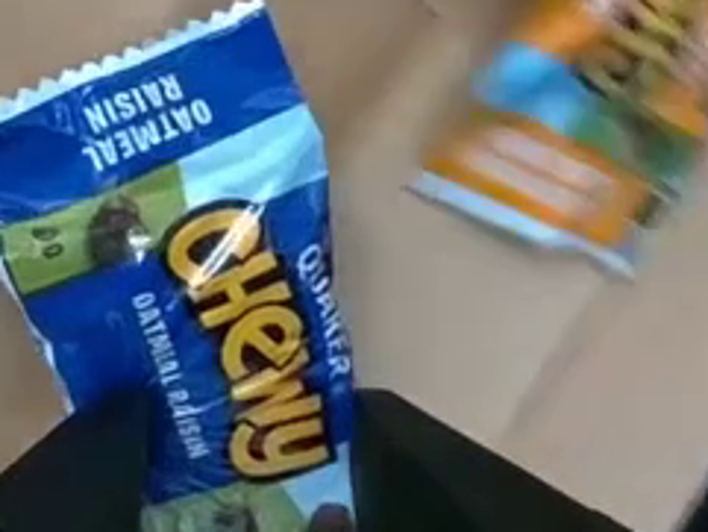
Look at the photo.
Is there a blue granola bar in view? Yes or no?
Yes.
